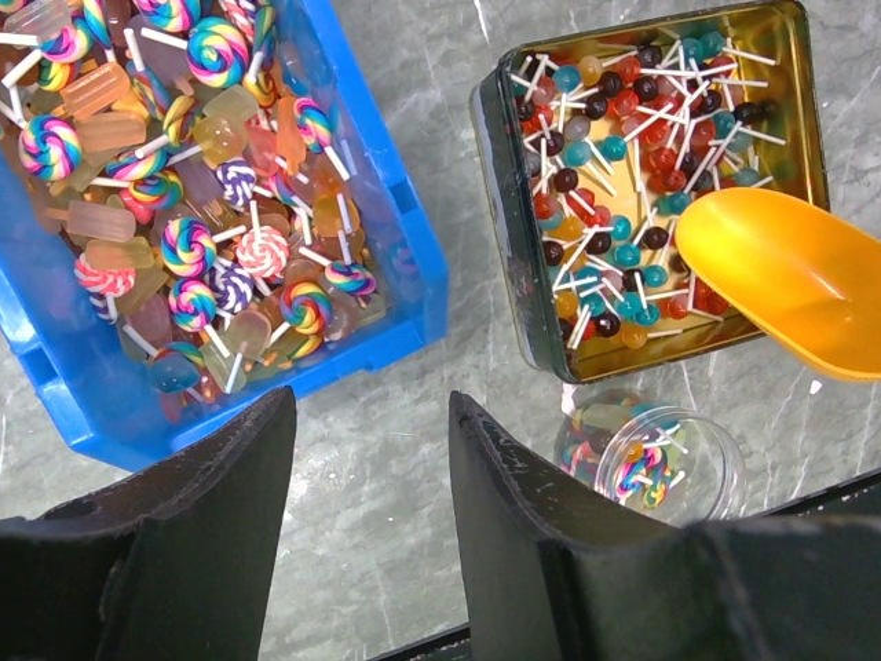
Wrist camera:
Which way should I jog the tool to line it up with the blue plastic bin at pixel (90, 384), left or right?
left

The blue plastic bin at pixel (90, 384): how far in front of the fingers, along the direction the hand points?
4.4 cm

